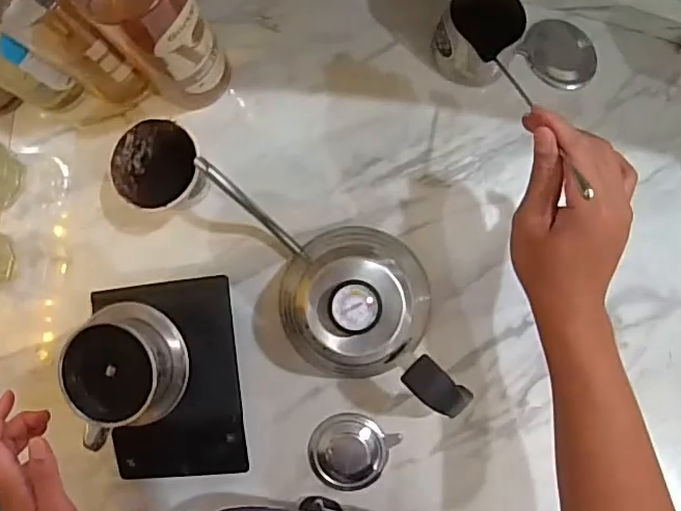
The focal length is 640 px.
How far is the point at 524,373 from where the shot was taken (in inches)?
22.59

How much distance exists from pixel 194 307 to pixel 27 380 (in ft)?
0.65

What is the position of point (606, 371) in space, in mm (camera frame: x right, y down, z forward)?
(174, 69, 387)

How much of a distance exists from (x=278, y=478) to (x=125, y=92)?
399 millimetres

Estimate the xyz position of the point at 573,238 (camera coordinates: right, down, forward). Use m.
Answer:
(0.140, -0.015, 0.371)

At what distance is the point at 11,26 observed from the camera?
439 millimetres

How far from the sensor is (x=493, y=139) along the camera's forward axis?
1.936 feet

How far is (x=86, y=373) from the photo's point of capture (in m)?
0.43

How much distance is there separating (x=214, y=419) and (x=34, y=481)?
0.18m

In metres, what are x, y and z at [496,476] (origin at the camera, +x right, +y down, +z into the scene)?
(0.152, 0.205, 0.570)

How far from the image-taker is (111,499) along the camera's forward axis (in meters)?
0.57

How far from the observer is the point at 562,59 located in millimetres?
604

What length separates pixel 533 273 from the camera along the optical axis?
398 millimetres

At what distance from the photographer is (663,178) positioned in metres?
0.58

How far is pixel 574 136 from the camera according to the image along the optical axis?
377 millimetres
